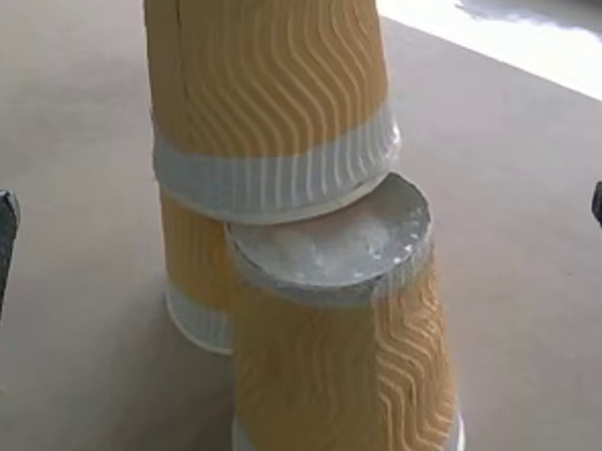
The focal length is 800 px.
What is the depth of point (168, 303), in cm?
29.6
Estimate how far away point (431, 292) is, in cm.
20.8
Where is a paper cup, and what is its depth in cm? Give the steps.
Position in the image: (274, 123)
Edge pixels: (147, 39), (376, 11)
Span in pixels = sqrt((376 - 147)^2 + (39 - 11)^2) = 231 px
Actual span ≈ 5.9 cm
Depth = focal length * actual span / span in pixels = 800 * 5.9 / 231 = 20.4 cm
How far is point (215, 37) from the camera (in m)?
0.19
